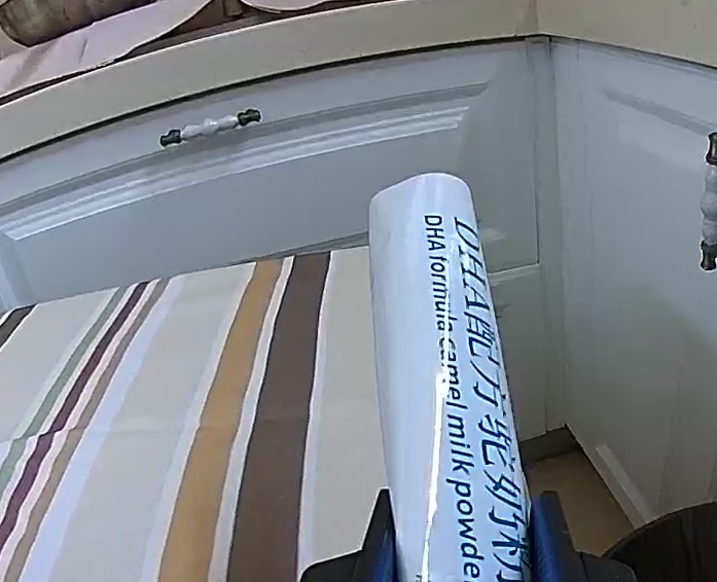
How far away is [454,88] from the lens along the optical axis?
2.418 feet

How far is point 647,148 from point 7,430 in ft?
1.95

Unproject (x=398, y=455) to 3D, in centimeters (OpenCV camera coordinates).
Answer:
(0.7, 2.9, 11.1)

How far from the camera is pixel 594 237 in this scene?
0.74m

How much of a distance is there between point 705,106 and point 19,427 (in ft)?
1.85

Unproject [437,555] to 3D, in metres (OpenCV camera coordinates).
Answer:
(0.012, 0.044, 0.098)

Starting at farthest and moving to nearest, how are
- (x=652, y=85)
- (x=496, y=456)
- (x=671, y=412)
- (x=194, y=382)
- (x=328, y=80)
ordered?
(x=328, y=80), (x=671, y=412), (x=652, y=85), (x=194, y=382), (x=496, y=456)

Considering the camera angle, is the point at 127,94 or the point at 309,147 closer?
the point at 127,94

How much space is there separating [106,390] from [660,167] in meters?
0.51

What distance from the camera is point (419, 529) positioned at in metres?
0.10

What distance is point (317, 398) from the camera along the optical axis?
0.32m

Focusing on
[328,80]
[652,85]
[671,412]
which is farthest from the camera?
[328,80]

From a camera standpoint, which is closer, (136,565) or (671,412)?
(136,565)

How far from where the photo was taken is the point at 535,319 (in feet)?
2.95

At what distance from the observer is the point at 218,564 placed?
233 millimetres

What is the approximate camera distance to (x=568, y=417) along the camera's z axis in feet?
3.22

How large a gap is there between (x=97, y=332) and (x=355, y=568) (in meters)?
0.42

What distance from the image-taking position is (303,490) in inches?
10.35

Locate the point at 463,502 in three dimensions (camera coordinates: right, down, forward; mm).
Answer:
(17, 36, 102)

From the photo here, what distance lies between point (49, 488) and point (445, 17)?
24.51 inches

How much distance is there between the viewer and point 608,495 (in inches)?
35.91

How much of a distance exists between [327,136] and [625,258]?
1.229ft
